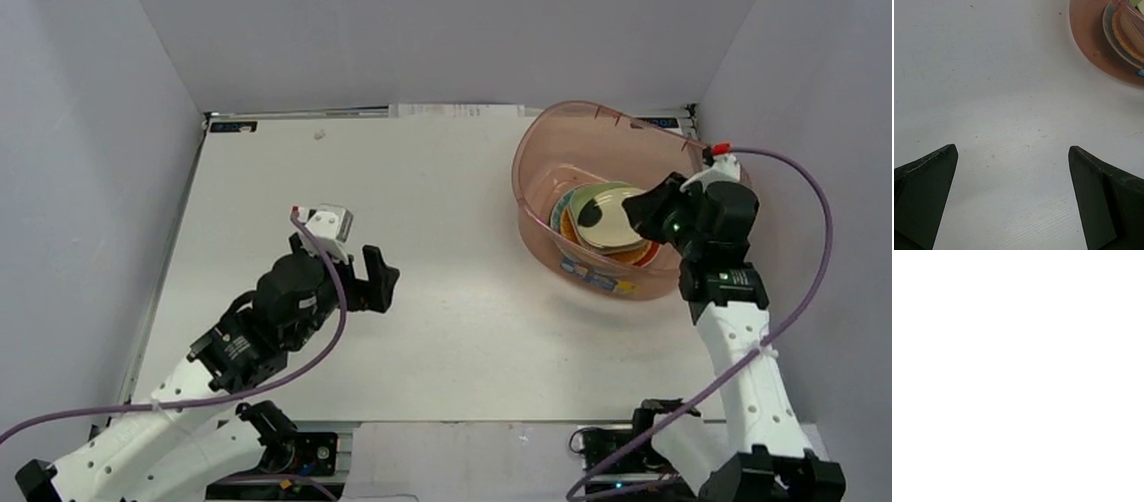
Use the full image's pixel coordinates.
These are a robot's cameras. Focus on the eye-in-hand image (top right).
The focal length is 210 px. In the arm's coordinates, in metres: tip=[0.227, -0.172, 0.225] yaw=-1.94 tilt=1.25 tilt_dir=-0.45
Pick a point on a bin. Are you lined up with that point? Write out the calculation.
Bin: at (1091, 39)
Spot straight below the gripper: (988, 178)
Error right in the picture ≈ 0.221 m
Error up in the picture ≈ 0.323 m
Picture right, in the arm's axes = (cos(yaw), sin(yaw)) = (cos(-1.94), sin(-1.94)) = (-0.361, -0.933)
Picture up, in the arm's axes = (-sin(yaw), cos(yaw)) = (0.933, -0.361)
Move = error right × picture right + error up × picture up = 0.221 × (-0.361, -0.933) + 0.323 × (0.933, -0.361) = (0.222, -0.323) m
New position = tip + move = (0.227, -0.172) + (0.222, -0.323) = (0.449, -0.495) m
Length of the move = √(0.222² + (-0.323)²) = 0.392 m
Lined up (within 0.02 m)? 0.392 ≥ 0.02, so no
